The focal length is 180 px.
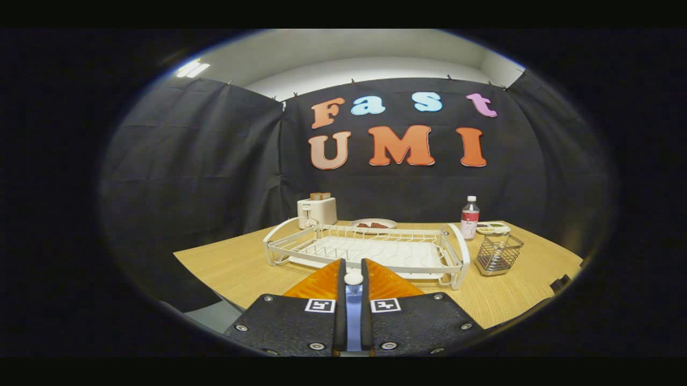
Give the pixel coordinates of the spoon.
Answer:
[353,300]

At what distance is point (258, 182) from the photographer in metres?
1.05

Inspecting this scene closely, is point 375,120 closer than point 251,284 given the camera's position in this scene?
No

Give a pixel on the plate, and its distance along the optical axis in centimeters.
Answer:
(387, 224), 82.5 centimeters

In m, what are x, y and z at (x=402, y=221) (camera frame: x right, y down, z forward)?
(0.304, 0.136, 0.930)

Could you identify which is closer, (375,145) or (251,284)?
(251,284)

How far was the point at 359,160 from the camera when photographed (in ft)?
3.24

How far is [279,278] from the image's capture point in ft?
1.13

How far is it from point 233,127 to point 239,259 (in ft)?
3.03

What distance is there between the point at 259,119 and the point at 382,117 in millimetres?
839

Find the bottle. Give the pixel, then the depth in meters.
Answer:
(469,217), 0.482 meters

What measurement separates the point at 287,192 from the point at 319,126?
56.1 centimetres

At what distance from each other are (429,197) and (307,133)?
0.90 meters

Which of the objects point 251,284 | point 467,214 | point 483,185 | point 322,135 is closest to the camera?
point 251,284

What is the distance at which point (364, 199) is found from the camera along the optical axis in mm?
1002

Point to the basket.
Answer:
(499, 254)

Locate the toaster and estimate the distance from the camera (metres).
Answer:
(316, 210), 0.762 metres

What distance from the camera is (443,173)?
82.0cm

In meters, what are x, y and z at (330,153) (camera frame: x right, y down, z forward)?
(-0.101, -0.335, 1.052)

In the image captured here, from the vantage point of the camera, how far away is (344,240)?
1.943ft

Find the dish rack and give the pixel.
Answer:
(365,249)

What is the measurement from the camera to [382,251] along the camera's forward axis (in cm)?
48.1

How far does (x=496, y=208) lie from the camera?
71.2 centimetres
